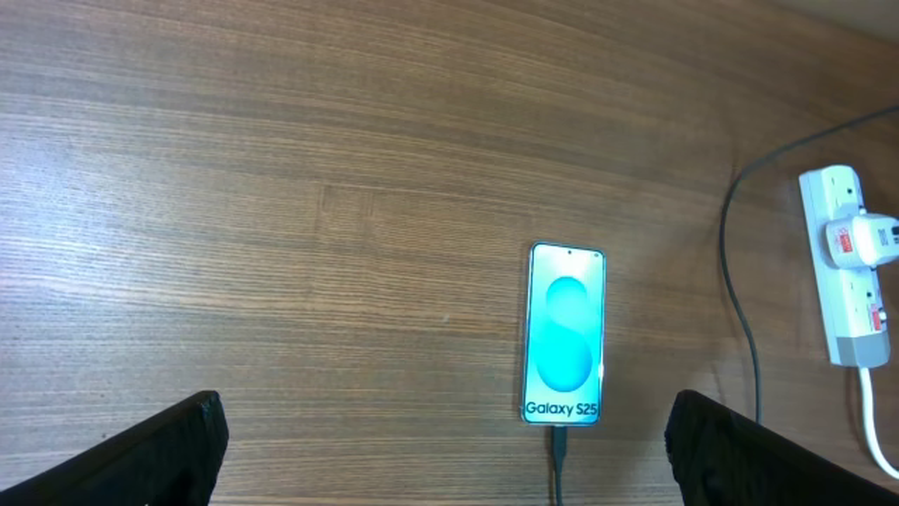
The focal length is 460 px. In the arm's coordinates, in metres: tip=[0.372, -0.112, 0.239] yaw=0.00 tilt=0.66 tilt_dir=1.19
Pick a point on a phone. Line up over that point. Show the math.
Phone: at (566, 274)
Where the gripper would land: (353, 349)
Offset right in the picture ≈ 0.172 m
Offset up in the picture ≈ 0.061 m
Picture right, in the arm's axes = (cos(yaw), sin(yaw)) = (cos(0.00), sin(0.00)) = (1.000, 0.000)
Picture up, in the arm's axes = (-sin(yaw), cos(yaw)) = (0.000, 1.000)
Move = offset right * picture right + offset up * picture up = 0.172 * (1.000, 0.000) + 0.061 * (0.000, 1.000) = (0.172, 0.061) m
Goal = tip + move = (0.372, -0.112) + (0.172, 0.061) = (0.544, -0.051) m
Distance to move = sqrt(0.172^2 + 0.061^2) = 0.182 m
Already lined up (within 0.02 m)? 0.182 >= 0.02, so no
